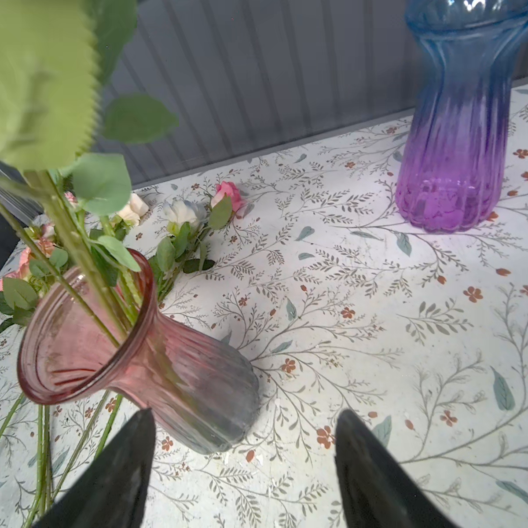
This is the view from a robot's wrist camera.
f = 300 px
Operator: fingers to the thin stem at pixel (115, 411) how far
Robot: Distance from the fingertips to the thin stem at pixel (115, 411): 36.2 centimeters.
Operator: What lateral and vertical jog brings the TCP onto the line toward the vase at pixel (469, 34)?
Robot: Getting the TCP in line with the vase at pixel (469, 34) takes 16.6 centimeters right and 12.6 centimeters up.
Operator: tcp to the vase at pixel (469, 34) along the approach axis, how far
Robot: Counting only the direction the gripper points, the vase at pixel (469, 34) is ahead of the jaw tips by 19.5 centimeters.
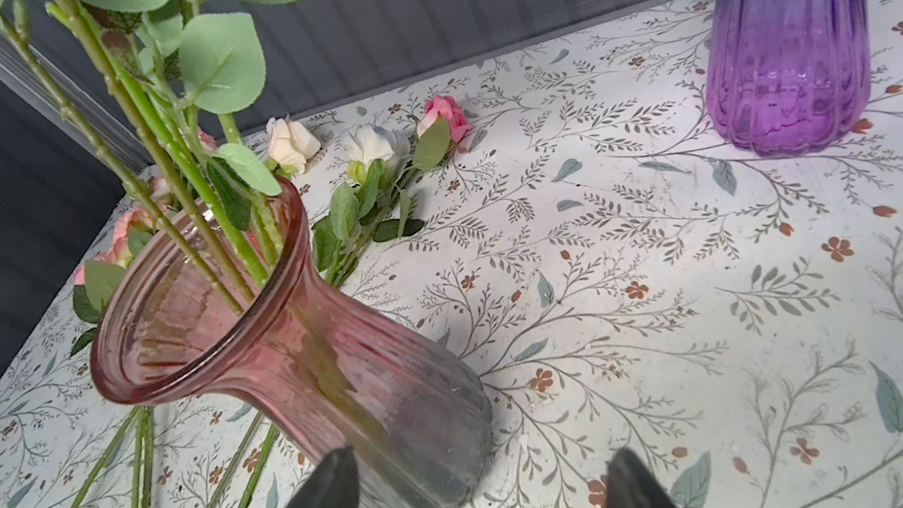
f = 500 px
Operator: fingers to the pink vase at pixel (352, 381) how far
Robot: Distance from the fingertips to the pink vase at pixel (352, 381): 15.0 centimeters.
